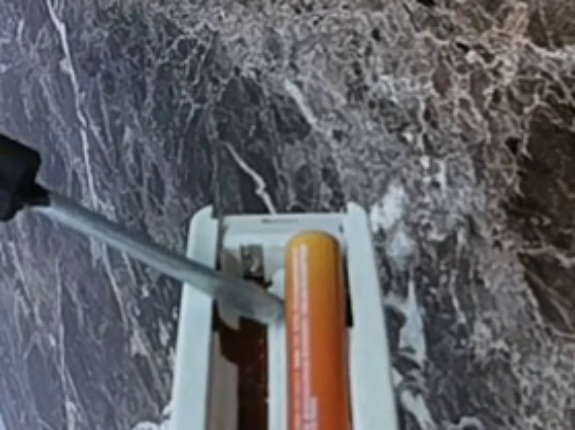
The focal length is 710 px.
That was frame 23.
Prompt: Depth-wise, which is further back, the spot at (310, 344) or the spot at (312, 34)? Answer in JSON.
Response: {"result": "spot at (312, 34)"}

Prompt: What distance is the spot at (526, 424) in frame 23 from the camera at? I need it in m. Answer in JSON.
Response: {"result_m": 0.144}

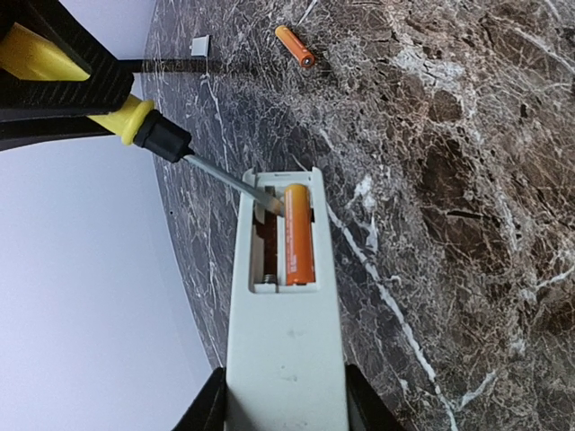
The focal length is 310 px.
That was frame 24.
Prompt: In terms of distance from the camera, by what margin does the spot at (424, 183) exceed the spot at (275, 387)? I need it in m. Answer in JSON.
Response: {"result_m": 0.060}

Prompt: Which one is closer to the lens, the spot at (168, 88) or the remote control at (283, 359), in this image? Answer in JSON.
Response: {"result": "remote control at (283, 359)"}

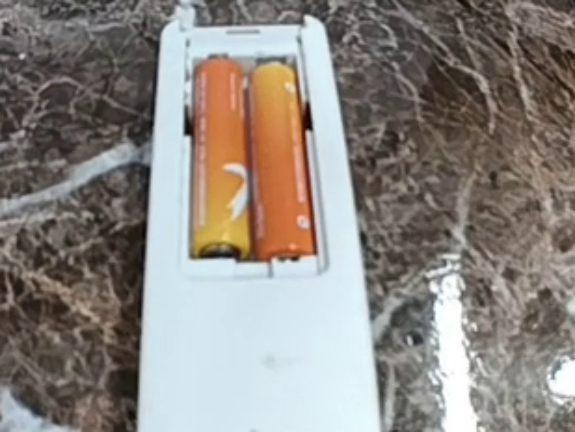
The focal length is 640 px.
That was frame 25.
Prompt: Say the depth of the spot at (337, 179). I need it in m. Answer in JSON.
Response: {"result_m": 0.112}

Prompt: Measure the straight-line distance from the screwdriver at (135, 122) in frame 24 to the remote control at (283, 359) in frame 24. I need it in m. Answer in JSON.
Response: {"result_m": 0.091}

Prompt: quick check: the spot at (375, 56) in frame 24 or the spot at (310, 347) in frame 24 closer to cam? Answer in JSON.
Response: {"result": "spot at (310, 347) in frame 24"}

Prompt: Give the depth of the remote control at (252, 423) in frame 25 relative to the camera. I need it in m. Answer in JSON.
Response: {"result_m": 0.088}

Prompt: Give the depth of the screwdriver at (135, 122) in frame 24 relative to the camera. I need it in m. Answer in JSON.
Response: {"result_m": 0.096}

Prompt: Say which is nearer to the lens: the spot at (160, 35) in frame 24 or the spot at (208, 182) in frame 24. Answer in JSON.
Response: {"result": "spot at (208, 182) in frame 24"}

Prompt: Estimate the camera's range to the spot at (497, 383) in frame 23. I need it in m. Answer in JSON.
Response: {"result_m": 0.149}

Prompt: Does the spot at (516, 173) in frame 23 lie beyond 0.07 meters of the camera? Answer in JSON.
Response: {"result": true}

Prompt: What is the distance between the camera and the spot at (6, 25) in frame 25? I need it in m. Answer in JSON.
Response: {"result_m": 0.156}

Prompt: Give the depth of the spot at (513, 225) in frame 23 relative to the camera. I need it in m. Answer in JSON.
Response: {"result_m": 0.142}

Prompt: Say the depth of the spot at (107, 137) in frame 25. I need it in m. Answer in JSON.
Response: {"result_m": 0.139}

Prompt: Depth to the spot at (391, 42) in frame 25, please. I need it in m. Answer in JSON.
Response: {"result_m": 0.159}

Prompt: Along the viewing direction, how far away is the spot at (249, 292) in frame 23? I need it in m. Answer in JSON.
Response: {"result_m": 0.121}

